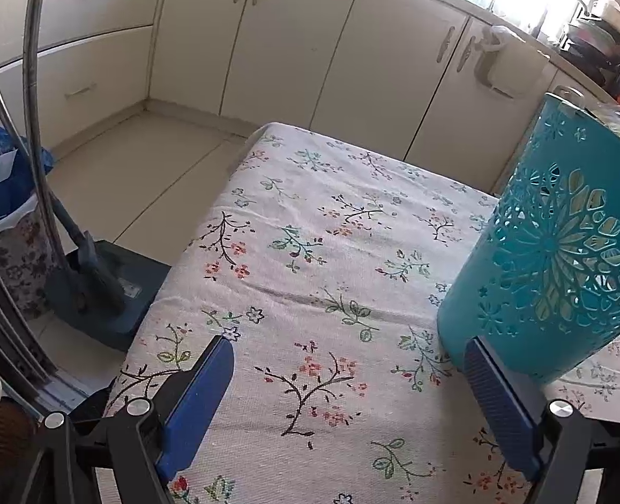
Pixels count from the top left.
What's the distance from my viewpoint to pixel (x=109, y=87)?
94.0 centimetres.
how far is pixel (x=240, y=197) from pixel (x=109, y=87) in real life
113.6 centimetres.
which one closer to camera, pixel (x=353, y=171) or pixel (x=266, y=496)?
Pixel (x=266, y=496).
Looking at this photo, what's the depth of pixel (x=240, y=197)?
24.3 centimetres.
Is the camera closer to pixel (x=341, y=117) than to pixel (x=268, y=414)?
Nope.
What's the depth of pixel (x=105, y=110) in this frame?
99.0 centimetres.
What is the true 3D distance from pixel (x=105, y=110) to pixel (x=353, y=171)?
115.3 centimetres.
